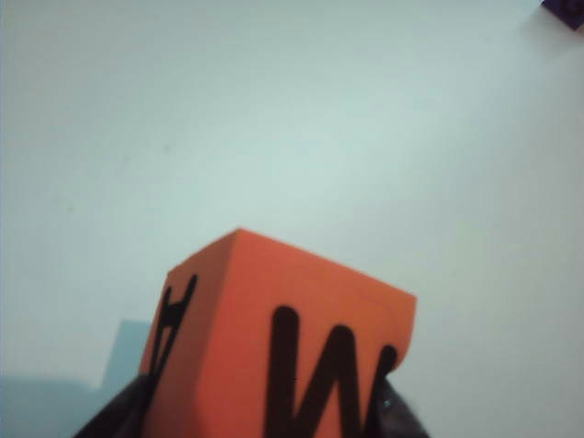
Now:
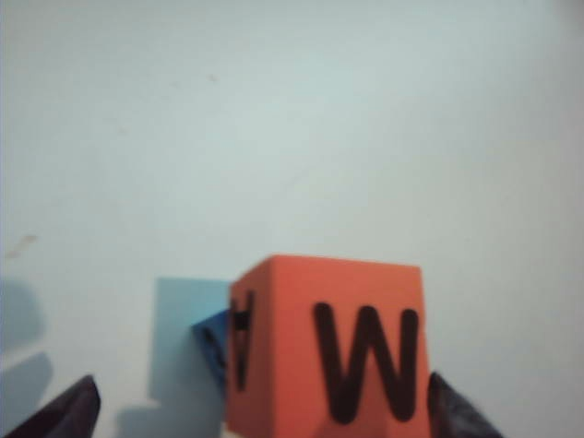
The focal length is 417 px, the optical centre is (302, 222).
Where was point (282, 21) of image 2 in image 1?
[229, 84]
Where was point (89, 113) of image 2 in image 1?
[29, 196]
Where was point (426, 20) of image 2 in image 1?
[379, 63]
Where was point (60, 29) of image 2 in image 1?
[3, 121]
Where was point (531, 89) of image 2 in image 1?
[503, 112]
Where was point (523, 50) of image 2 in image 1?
[488, 76]
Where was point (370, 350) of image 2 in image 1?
moved
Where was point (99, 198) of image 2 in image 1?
[37, 278]
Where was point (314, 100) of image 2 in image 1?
[266, 153]
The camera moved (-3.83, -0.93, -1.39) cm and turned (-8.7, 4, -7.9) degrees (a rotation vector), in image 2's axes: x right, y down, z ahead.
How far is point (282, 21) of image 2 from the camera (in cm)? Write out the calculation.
Same point in image 1: (229, 84)
Lens distortion: small
Without the rotation = (229, 84) rotated by (8.7, -4, 7.9) degrees = (219, -5)
Parallax in x = 219 - 282 = -63 px
Pixels from centre = 219 - 302 = -83 px
Depth = (focal length * move right - pixels from centre * move ahead) / parallax = (417 * (-3.83) - (-83) * (-1.39)) / (-63) = (-1597.11 - 115.37) / (-63) = -1712.48 / (-63) = 27.2 cm
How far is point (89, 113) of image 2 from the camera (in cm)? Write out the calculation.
Same point in image 1: (29, 196)
Lens distortion: small
Without the rotation = (29, 196) rotated by (8.7, -4, 7.9) degrees = (-12, 86)
Parallax in x = -12 - 89 = -101 px
Pixels from centre = -12 - 302 = -314 px
Depth = (focal length * move right - pixels from centre * move ahead) / parallax = (417 * (-3.83) - (-314) * (-1.39)) / (-101) = (-1597.11 - 436.46) / (-101) = -2033.57 / (-101) = 20.1 cm
